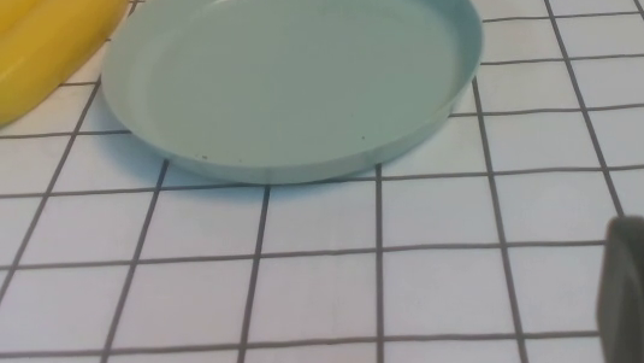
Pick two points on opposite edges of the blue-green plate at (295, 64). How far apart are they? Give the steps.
True size: about 19.1 cm
Edge pixels: (105, 65), (477, 65)
Size in pixels = 477 - 105 = 372 px
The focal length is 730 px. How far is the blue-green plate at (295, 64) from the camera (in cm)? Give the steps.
Distance from the camera = focal length * true size / size in pixels = 730 * 19.1 / 372 = 37.5 cm
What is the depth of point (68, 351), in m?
0.270
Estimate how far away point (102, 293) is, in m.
0.290
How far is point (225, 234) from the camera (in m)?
0.311
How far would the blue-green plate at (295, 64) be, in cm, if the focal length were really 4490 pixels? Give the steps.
Distance from the camera = focal length * true size / size in pixels = 4490 * 19.1 / 372 = 230.5 cm
